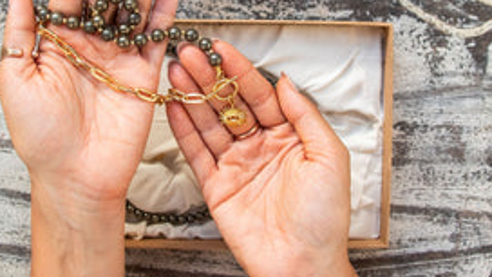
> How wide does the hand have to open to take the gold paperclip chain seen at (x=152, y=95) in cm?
~0.8cm
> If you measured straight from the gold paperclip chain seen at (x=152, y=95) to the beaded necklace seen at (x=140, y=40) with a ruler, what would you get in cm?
~3.5cm
